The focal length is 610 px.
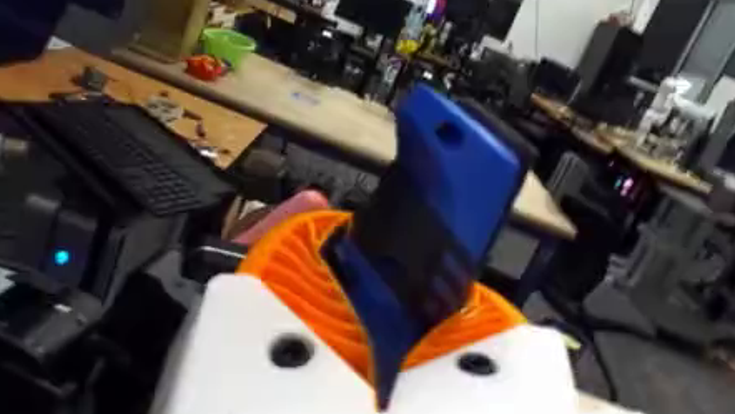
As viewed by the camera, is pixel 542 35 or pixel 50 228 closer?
pixel 50 228

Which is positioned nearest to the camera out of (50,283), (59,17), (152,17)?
(50,283)

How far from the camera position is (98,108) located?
4.023 feet

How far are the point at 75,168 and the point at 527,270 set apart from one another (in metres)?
1.636

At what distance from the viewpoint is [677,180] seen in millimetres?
3845

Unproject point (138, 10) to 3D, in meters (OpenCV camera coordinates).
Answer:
(-0.854, -0.735, 2.236)

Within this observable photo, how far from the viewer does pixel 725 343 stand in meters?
3.596

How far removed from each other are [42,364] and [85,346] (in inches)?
1.08

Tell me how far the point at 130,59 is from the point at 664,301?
3367 millimetres

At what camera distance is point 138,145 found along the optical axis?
3.738 feet

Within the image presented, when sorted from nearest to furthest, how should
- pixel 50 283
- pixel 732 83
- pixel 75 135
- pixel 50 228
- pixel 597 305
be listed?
pixel 50 283 → pixel 75 135 → pixel 50 228 → pixel 597 305 → pixel 732 83

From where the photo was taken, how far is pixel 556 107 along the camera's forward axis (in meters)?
5.779

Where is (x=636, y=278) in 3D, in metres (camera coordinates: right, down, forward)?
(1.687, 0.448, 3.859)

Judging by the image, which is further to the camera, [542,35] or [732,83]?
[542,35]

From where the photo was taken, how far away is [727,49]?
600.8 centimetres

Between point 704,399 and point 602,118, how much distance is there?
3426 millimetres

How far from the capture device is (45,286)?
1.308ft

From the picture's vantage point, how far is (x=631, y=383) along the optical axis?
275.7 cm

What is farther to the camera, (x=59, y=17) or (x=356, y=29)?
(x=356, y=29)

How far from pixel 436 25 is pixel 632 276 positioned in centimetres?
266.8

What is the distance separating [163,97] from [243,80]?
1.949ft

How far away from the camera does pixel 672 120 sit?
4.675m

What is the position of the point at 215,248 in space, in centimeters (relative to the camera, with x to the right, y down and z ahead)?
(-7.7, 2.1, 30.9)
